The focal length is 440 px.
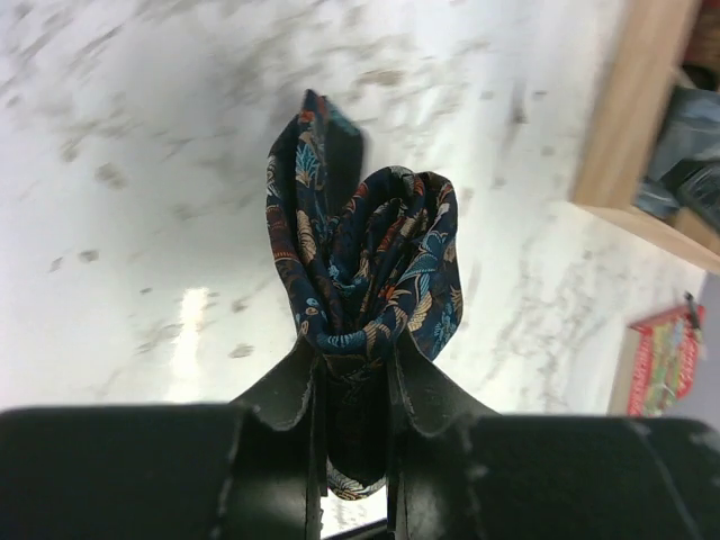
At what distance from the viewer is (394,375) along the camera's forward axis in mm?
94

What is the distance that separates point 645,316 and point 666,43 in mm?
327

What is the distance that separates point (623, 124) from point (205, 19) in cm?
32.1

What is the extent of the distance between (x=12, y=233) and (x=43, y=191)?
0.019m

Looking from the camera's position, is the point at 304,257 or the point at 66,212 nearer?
the point at 304,257

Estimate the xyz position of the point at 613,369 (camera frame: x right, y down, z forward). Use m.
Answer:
(0.292, 0.116, 0.518)

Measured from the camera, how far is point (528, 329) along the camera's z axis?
388mm

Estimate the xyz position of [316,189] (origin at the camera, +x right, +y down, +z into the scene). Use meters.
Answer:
(-0.016, -0.027, 0.142)

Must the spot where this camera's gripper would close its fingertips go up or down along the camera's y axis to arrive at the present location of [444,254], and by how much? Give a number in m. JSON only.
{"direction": "up", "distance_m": 0.024}

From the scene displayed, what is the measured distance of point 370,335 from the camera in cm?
10.7

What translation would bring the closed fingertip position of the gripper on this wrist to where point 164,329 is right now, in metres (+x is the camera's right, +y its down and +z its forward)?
(-0.093, 0.008, 0.056)

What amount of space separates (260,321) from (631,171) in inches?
11.90

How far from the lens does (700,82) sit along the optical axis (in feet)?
1.152

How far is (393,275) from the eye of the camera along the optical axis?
0.130 metres

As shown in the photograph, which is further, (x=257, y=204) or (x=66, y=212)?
(x=257, y=204)

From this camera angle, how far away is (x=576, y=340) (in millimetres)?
446

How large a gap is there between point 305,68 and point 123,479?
0.717ft

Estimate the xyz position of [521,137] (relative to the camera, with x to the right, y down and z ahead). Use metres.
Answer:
(0.114, -0.099, 0.323)

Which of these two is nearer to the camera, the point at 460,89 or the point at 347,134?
the point at 347,134

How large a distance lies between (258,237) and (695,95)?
33.8 centimetres

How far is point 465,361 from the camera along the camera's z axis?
345mm

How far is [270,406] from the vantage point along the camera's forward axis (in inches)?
3.01

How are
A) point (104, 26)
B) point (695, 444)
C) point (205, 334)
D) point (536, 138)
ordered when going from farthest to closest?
point (536, 138)
point (205, 334)
point (104, 26)
point (695, 444)

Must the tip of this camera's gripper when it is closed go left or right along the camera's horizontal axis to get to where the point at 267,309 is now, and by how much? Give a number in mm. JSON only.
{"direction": "left", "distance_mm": 51}

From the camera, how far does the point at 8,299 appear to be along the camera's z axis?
0.553 ft

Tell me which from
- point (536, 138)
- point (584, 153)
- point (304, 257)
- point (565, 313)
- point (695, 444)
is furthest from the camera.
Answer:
point (565, 313)

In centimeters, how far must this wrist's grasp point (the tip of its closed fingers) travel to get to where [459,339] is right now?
20.2
